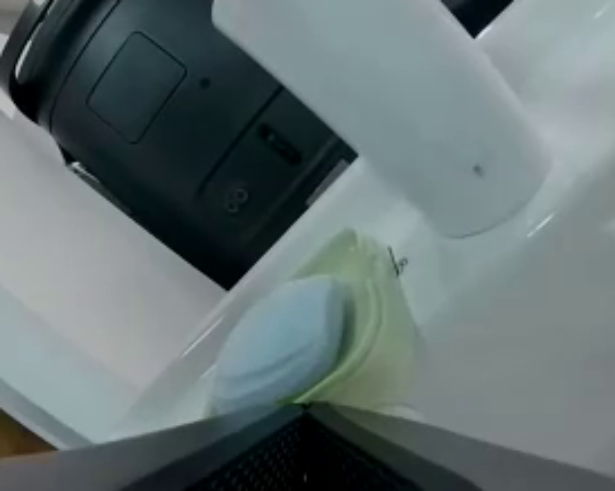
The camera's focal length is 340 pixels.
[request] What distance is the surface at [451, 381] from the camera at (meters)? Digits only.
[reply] 0.116
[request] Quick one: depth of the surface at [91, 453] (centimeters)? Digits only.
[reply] 6.6
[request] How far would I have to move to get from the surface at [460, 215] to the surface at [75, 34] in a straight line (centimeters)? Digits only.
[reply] 66.1
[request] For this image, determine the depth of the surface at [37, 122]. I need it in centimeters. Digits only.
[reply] 52.1
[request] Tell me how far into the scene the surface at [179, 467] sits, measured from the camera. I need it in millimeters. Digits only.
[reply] 66
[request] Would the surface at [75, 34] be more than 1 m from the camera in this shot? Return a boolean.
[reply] false
